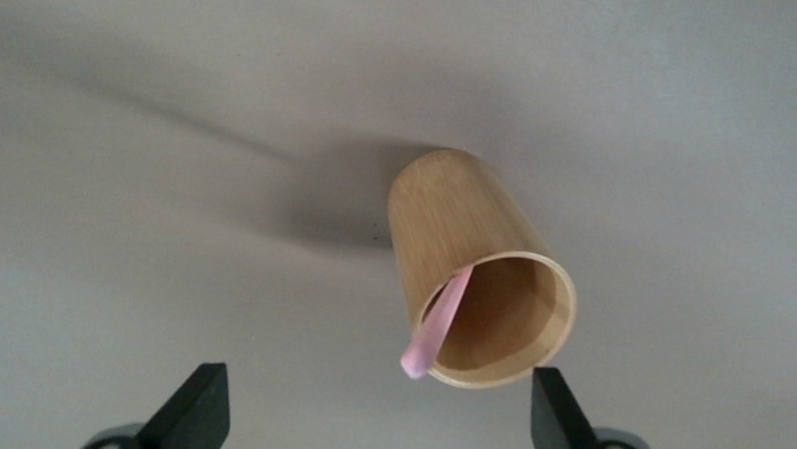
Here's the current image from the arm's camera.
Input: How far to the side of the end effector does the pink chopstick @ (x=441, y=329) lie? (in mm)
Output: Right: 22 millimeters
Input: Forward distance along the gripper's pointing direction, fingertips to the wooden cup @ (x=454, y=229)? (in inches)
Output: 3.9 inches
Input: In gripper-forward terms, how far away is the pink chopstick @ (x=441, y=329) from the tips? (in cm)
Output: 6.6 centimeters
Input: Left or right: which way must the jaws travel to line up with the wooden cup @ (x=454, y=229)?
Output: Right
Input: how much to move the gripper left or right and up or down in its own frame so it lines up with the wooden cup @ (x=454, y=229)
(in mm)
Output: Right: 30 millimeters, then up: 29 millimeters
